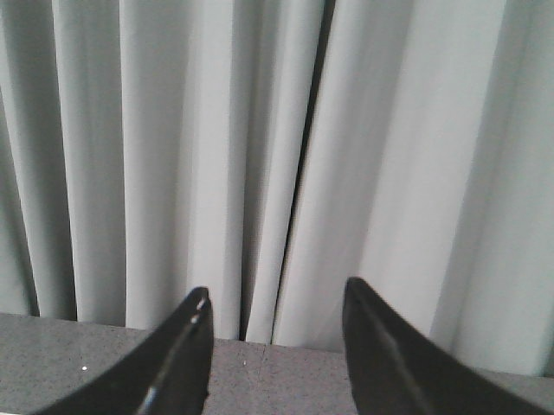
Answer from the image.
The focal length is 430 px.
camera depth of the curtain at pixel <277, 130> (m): 0.58
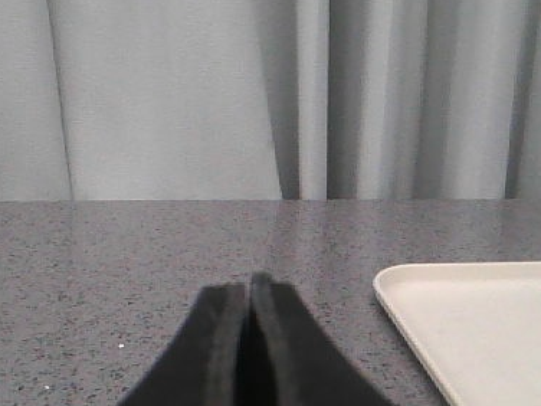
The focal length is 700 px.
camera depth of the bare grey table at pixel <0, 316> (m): 0.41
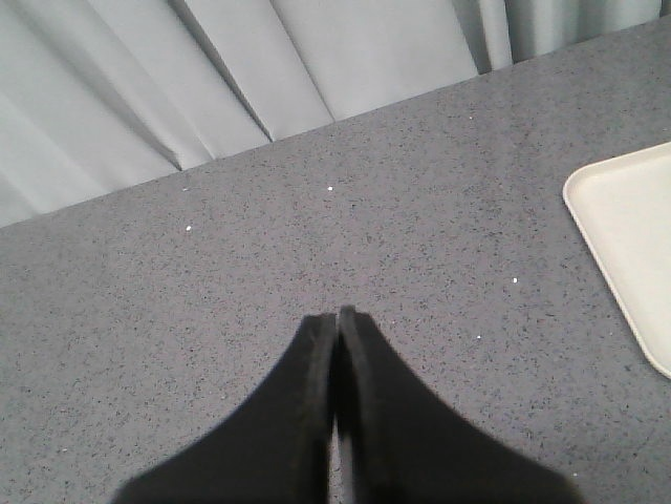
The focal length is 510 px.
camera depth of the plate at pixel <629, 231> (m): 0.44
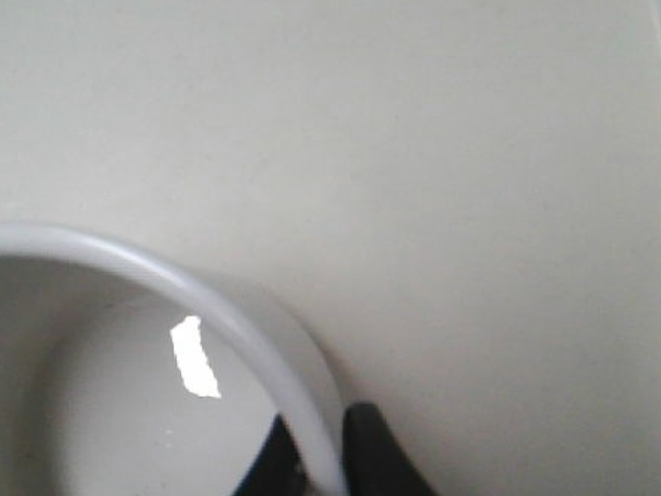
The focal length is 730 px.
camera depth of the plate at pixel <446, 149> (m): 0.21
